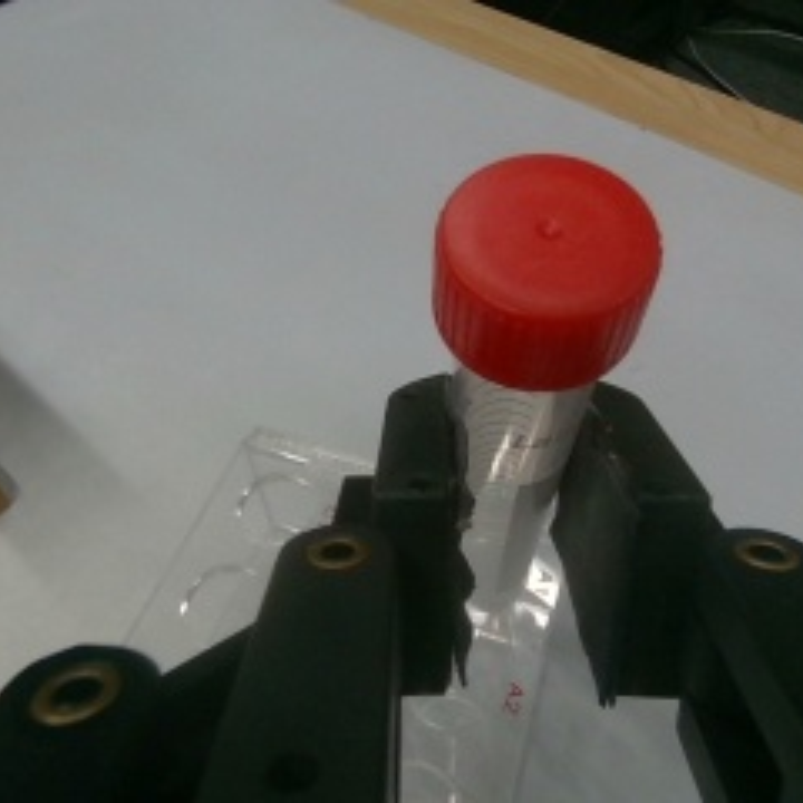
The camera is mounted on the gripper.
the red cap at (550, 235) width across	0.016 m
the red cap at (550, 235) camera depth	0.055 m
